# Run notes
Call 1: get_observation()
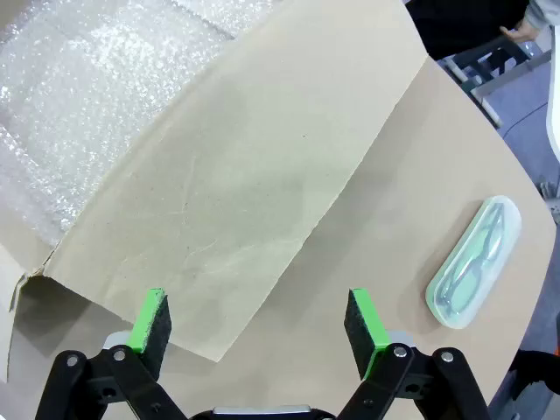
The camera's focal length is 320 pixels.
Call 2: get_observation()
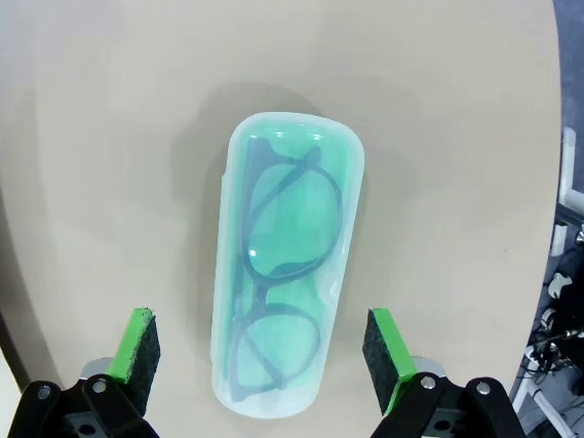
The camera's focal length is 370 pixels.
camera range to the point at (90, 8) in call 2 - 15cm
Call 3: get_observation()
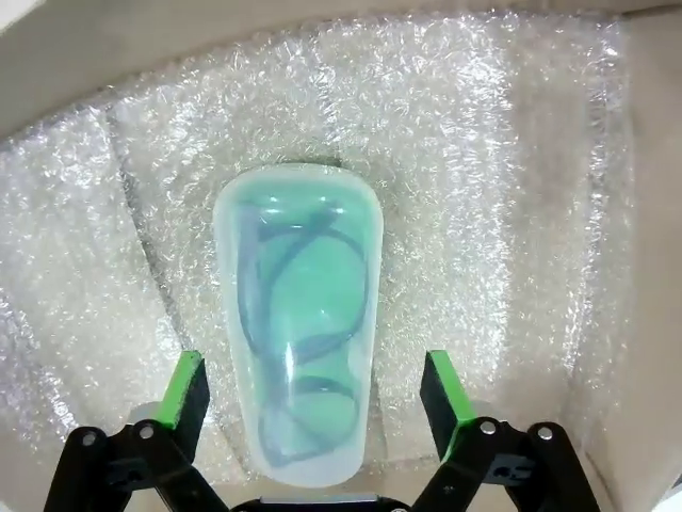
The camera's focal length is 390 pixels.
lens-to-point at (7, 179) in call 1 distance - 19cm
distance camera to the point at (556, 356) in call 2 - 130cm
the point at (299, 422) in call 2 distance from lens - 24cm
